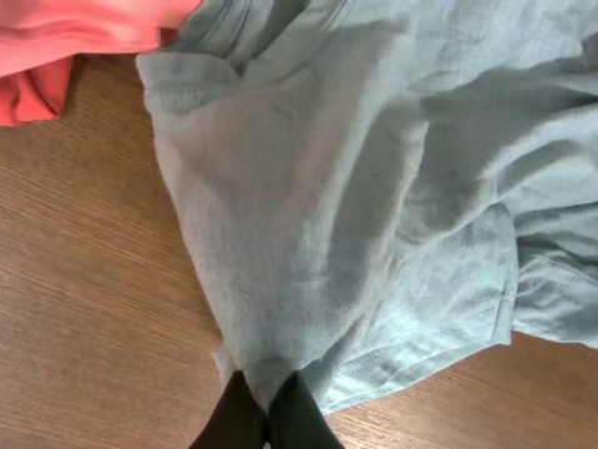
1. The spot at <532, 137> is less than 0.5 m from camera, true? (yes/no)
Yes
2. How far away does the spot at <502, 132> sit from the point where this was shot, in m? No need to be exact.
0.22
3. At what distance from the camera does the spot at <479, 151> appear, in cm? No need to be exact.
21
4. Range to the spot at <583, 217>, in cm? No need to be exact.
24
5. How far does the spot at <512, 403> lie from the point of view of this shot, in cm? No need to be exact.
26
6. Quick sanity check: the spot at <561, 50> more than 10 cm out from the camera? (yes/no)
Yes
